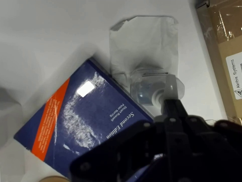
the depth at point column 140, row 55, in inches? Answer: Maybe 12.7 inches.
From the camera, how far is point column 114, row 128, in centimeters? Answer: That's 31.1 centimeters.
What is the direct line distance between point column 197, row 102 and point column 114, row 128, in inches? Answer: roughly 6.5 inches
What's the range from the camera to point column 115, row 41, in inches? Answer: Around 12.5 inches.
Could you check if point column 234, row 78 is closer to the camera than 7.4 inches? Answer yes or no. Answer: no
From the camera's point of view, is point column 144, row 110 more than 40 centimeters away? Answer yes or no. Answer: no
